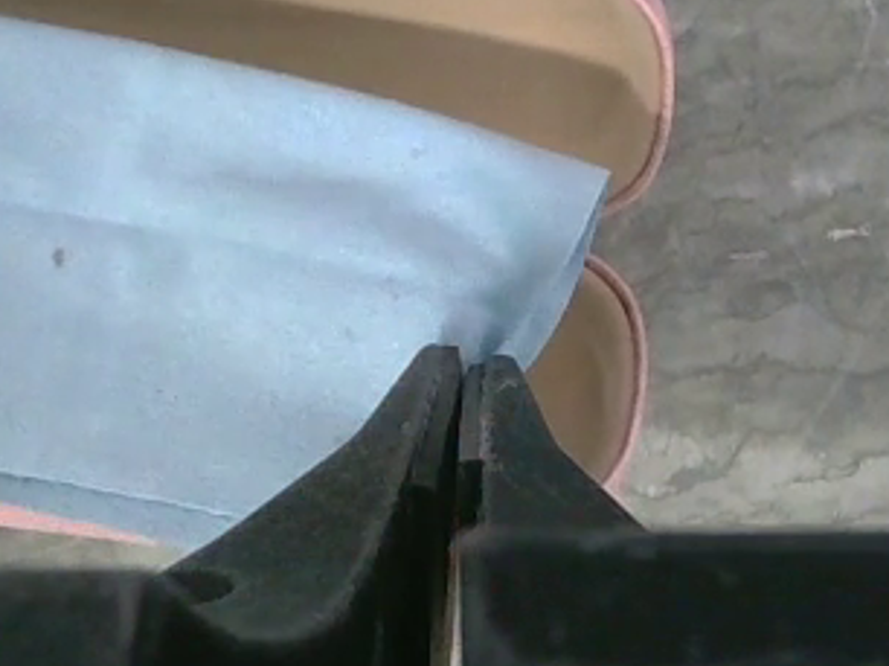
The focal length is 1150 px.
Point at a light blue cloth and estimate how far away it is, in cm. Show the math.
Location: (79, 274)
Opposite edges: (23, 505), (130, 43)
Apparent size = √((130 - 23)² + (505 - 43)²) = 474 px
True size ≈ 6.5 cm
Distance = focal length · true size / apparent size = 1150 · 6.5 / 474 = 15.8 cm
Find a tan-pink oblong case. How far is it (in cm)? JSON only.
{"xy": [501, 18], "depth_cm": 16.3}
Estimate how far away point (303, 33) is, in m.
0.170
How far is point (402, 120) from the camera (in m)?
0.152
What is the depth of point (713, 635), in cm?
3.3
